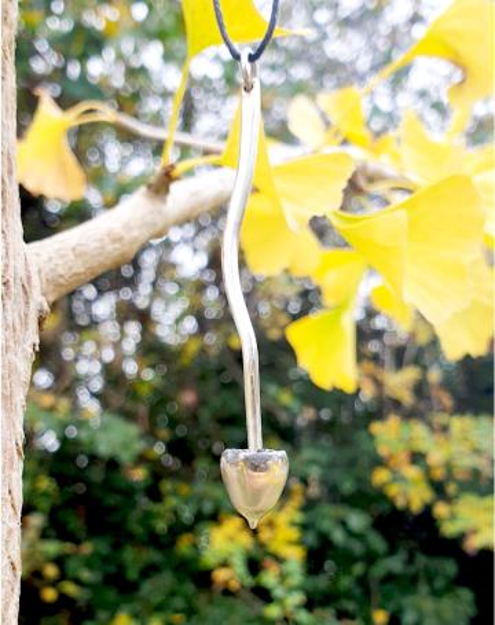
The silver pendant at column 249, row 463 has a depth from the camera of 18.8 cm.
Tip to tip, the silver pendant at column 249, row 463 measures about 6.8 cm.
